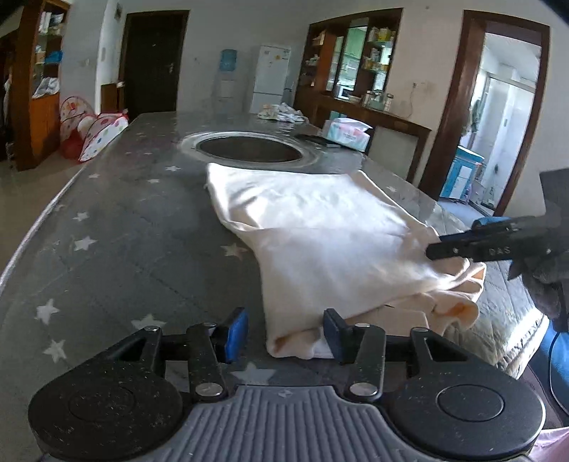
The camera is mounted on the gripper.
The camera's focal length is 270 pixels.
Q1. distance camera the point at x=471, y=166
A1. Around 249 centimetres

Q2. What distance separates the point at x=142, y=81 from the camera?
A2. Around 317 centimetres

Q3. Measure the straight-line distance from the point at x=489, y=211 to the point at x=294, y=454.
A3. Around 414 centimetres

